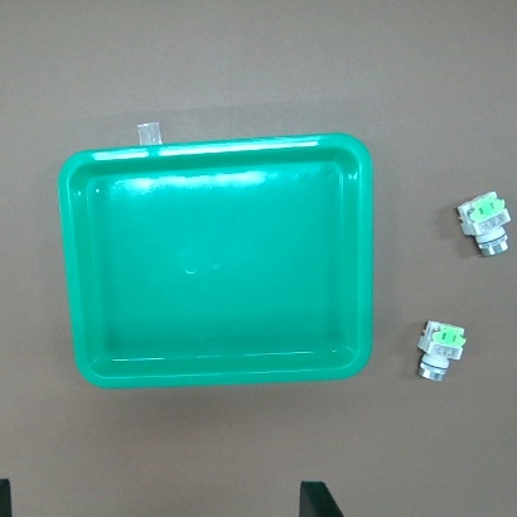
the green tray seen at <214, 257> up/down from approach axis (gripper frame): Up 83 millimeters.
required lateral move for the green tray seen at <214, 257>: Right.
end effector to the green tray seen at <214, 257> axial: 407 millimeters.
